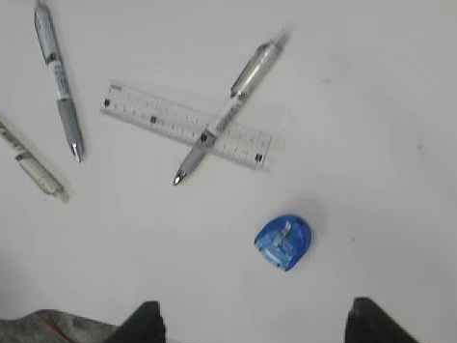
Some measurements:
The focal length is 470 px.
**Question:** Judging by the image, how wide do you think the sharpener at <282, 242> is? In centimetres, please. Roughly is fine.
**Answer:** 4 centimetres

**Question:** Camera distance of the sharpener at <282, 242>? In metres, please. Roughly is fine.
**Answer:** 0.35 metres

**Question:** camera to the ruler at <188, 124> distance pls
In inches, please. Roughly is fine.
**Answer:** 15 inches

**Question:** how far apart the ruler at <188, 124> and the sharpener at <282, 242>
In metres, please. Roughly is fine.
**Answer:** 0.12 metres

